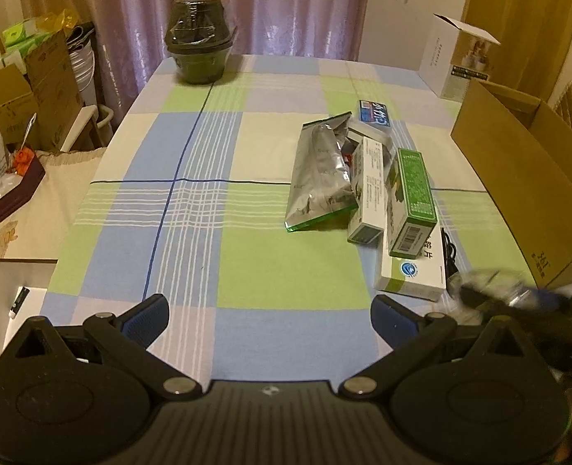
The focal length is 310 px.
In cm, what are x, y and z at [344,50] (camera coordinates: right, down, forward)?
(31.8, -94.1, 138.9)

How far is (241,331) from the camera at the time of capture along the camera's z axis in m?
0.26

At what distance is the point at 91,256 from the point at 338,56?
155.7 cm

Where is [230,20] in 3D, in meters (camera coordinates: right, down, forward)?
(-0.105, -0.417, 0.498)

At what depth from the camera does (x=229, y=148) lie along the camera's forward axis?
41.9 cm

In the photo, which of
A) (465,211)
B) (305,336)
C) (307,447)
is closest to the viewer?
(307,447)

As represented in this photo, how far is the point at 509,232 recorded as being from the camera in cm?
36.3

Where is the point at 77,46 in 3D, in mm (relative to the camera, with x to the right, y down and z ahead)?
(-899, -810, 931)

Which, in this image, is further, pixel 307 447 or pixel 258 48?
pixel 258 48

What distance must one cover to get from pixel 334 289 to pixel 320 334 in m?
0.05

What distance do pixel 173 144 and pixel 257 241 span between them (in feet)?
0.70

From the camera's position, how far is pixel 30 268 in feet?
1.51

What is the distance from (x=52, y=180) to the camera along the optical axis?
720 mm

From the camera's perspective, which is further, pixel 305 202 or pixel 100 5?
pixel 100 5

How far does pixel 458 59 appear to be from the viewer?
1.698 feet

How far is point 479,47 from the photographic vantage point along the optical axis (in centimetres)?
48.6

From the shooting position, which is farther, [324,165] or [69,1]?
[69,1]

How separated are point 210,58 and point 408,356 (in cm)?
56.5

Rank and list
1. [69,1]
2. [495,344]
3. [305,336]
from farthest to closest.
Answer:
[69,1], [305,336], [495,344]

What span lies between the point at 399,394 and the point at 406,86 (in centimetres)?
71.9

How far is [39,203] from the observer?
0.66 metres

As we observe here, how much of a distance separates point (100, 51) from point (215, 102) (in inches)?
49.71

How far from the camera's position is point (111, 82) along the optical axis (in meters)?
1.34
